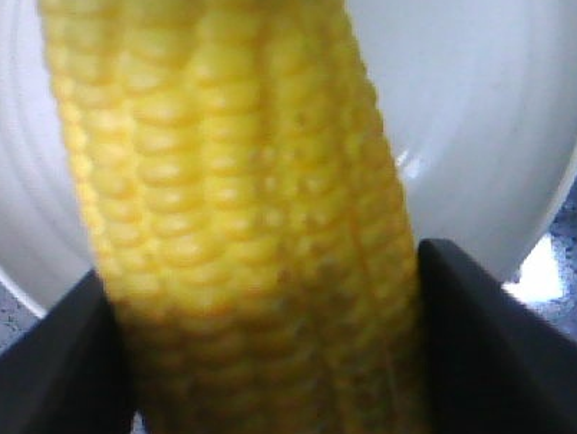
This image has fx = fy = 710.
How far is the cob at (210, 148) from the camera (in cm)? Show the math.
Actual size ~ 4.1 cm
Edges: (74, 179), (378, 111)
Size in the image = sqrt((378 - 74)**2 + (179 - 111)**2) = 312 px
Depth = focal length * actual size / size in the image = 710 * 4.1 / 312 = 9.3 cm
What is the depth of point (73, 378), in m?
0.082
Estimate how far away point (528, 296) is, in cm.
21.0
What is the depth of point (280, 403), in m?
0.093
